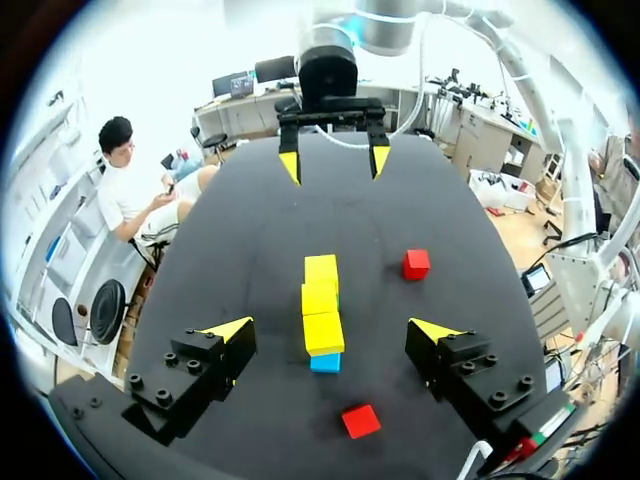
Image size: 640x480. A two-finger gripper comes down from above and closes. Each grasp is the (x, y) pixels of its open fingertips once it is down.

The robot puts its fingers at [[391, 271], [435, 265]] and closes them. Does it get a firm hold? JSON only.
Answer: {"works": true}

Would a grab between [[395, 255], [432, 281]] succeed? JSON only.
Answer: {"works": true}

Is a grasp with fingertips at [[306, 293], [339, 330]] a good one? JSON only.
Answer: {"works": false, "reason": "too_narrow"}

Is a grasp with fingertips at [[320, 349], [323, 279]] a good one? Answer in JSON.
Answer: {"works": false, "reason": "too_narrow"}

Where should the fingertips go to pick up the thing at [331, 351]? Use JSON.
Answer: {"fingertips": [[296, 313], [348, 309]]}

